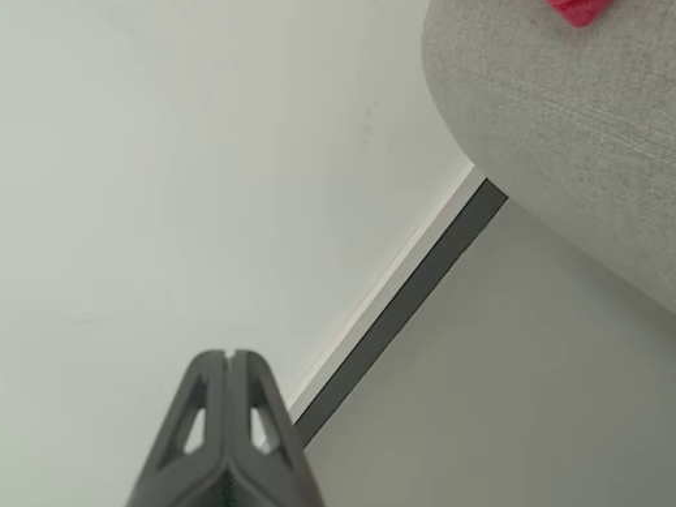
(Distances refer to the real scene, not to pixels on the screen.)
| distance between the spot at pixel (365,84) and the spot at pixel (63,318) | 43.2 centimetres |
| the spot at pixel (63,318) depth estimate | 71.6 centimetres |
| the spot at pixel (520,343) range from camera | 69.9 centimetres |
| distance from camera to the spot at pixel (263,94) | 68.1 centimetres |
